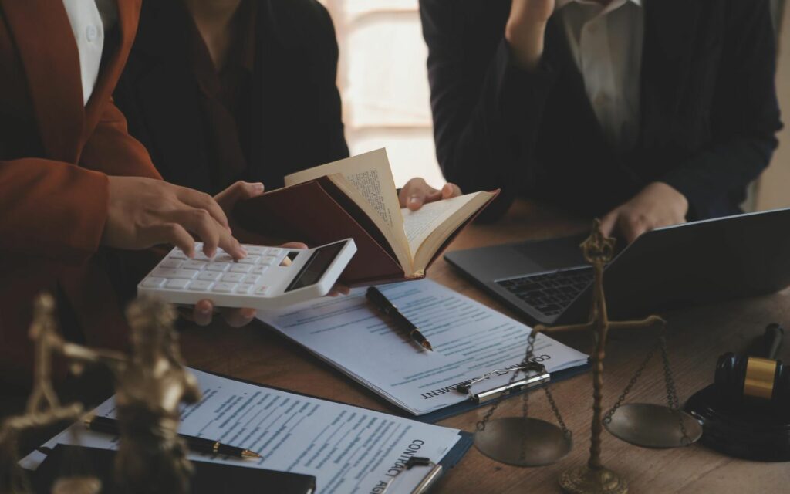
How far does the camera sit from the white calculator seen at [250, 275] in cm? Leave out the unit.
94.2

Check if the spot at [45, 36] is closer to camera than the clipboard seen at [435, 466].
Nope

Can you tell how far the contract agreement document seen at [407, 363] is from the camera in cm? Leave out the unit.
98.5

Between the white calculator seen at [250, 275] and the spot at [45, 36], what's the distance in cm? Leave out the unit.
26.8

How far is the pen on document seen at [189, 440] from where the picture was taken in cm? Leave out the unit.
84.5

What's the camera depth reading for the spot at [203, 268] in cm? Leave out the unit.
95.2

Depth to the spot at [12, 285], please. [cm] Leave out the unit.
98.0

